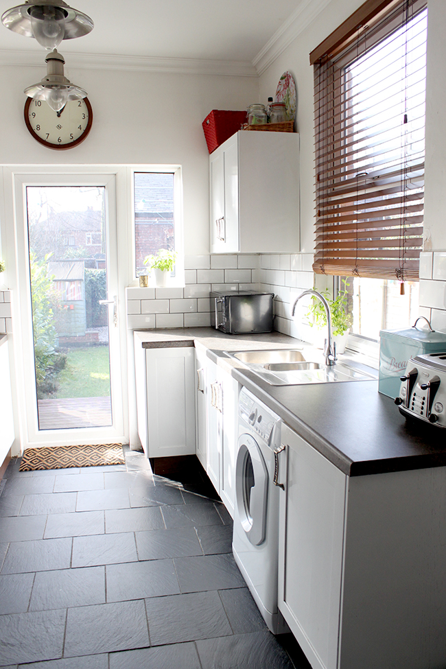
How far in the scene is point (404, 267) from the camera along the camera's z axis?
212 centimetres

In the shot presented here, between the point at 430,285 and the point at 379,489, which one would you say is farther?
the point at 430,285

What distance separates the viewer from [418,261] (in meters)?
2.05

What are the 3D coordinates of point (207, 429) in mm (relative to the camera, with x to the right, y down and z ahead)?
(-86, 531, 3047)

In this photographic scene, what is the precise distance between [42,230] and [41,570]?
2275 millimetres

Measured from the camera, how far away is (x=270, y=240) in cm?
319

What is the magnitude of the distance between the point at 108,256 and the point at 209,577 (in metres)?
2.32

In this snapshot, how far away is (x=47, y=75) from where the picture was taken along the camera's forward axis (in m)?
2.15

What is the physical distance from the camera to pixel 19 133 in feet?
11.6

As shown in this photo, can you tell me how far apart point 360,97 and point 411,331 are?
1.23 meters

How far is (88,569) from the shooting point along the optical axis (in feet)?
8.03

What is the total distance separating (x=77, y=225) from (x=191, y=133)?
1.02 metres

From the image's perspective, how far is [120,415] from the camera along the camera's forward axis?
4023 millimetres

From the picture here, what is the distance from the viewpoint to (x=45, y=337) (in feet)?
12.8

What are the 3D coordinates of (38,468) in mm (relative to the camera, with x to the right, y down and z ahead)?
(-1212, 877, 3586)

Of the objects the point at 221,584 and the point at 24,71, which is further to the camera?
the point at 24,71

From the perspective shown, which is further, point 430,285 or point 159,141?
point 159,141

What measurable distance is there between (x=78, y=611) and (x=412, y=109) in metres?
2.34

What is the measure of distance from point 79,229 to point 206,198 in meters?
0.92

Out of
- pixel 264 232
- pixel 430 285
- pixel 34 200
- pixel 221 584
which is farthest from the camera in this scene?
pixel 34 200

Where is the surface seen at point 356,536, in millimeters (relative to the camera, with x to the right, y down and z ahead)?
(338, 512, 1388)

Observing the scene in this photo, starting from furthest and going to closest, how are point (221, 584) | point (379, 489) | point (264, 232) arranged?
point (264, 232) > point (221, 584) > point (379, 489)

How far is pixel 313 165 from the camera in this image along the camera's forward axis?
9.81ft
